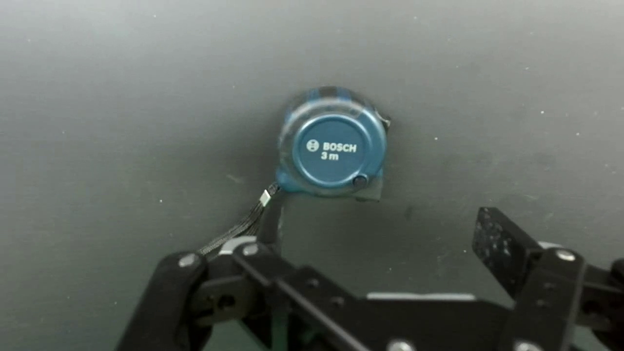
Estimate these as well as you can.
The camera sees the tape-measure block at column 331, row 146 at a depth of 19.6 centimeters.
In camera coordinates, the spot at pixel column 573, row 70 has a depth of 21.2 centimeters.
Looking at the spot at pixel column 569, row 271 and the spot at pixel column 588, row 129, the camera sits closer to the spot at pixel column 569, row 271.
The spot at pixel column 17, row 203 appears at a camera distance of 23.7 centimeters.
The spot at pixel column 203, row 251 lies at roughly 25.2 centimeters from the camera.
